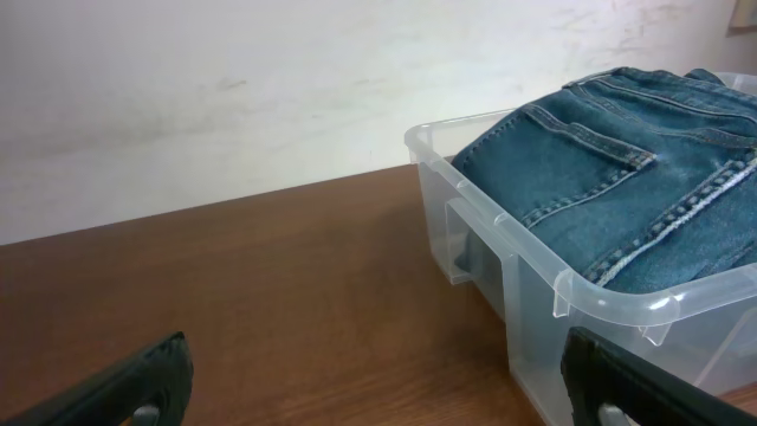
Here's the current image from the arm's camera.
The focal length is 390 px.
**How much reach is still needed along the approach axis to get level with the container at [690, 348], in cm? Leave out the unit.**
7.4

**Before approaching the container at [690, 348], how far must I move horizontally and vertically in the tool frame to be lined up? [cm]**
right 15.9 and down 7.5

